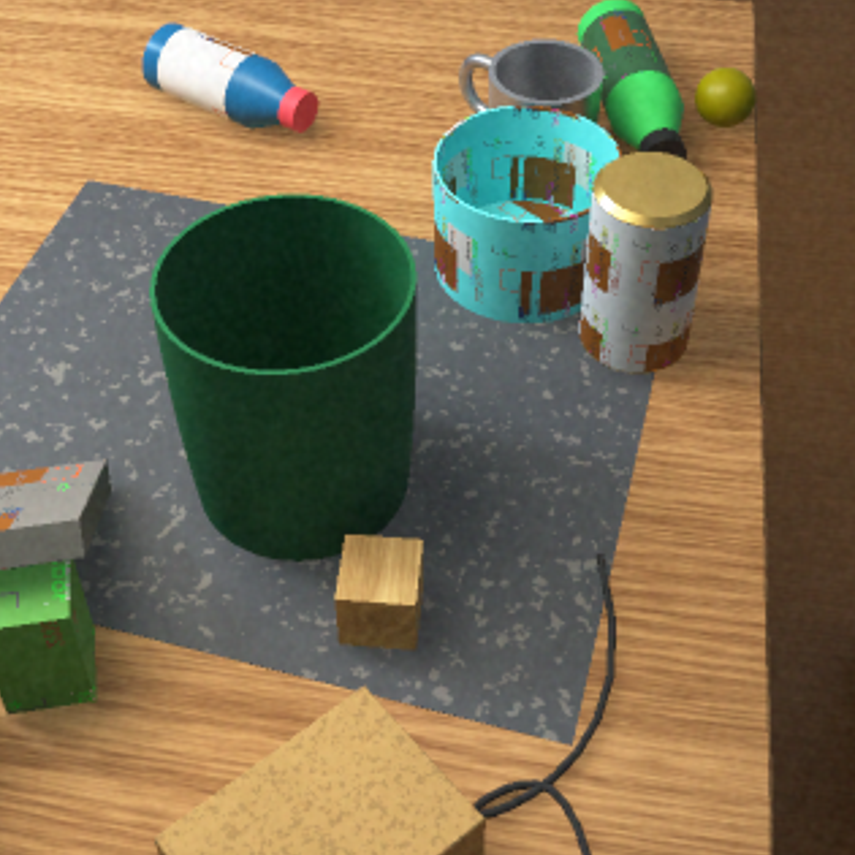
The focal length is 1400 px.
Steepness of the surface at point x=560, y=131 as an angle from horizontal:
90 degrees
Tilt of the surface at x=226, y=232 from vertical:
0 degrees
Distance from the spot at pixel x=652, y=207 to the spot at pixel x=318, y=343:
202 mm
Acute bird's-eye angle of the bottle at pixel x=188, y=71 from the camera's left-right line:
34 degrees
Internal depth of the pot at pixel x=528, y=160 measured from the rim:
77 mm
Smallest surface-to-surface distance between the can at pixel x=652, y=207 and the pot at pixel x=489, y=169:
5 mm
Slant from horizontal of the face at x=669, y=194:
0 degrees
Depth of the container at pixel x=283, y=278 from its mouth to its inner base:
148 mm
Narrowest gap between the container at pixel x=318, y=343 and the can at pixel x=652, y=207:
125 mm
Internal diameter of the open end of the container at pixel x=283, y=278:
125 mm
